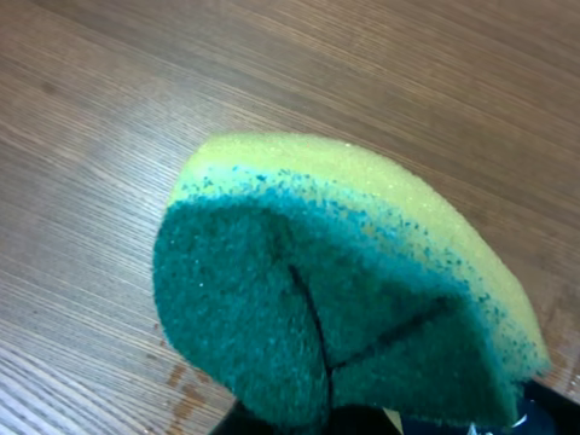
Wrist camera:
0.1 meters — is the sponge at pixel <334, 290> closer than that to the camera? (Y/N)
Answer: Y
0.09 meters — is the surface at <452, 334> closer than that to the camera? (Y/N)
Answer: Y
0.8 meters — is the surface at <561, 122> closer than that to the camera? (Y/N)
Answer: Y
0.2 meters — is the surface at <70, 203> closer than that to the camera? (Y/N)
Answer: N
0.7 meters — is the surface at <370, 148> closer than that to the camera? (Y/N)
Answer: Y
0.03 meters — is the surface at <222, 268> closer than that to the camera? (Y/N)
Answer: N
